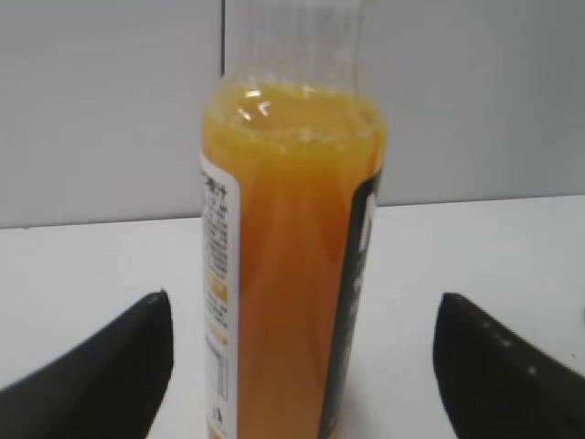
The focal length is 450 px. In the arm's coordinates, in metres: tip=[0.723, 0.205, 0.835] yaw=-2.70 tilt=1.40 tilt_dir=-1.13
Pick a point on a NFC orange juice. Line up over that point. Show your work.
NFC orange juice: pixel (291, 274)
Spot straight below the gripper: (297, 400)
Offset right in the image ≈ -0.004 m
Offset up in the image ≈ 0.006 m
Image right, in the arm's axes = (cos(yaw), sin(yaw)) = (cos(-2.70), sin(-2.70)) = (-0.904, -0.427)
Image up, in the arm's axes = (-sin(yaw), cos(yaw)) = (0.427, -0.904)
Move = offset right * image right + offset up * image up = -0.004 * (-0.904, -0.427) + 0.006 * (0.427, -0.904) = (0.006, -0.004) m
Goal = tip + move = (0.723, 0.205) + (0.006, -0.004) = (0.729, 0.201) m
Distance to move = sqrt(0.006^2 + (-0.004)^2) = 0.007 m
Already lined up (within 0.02 m)? 0.007 < 0.02, so yes
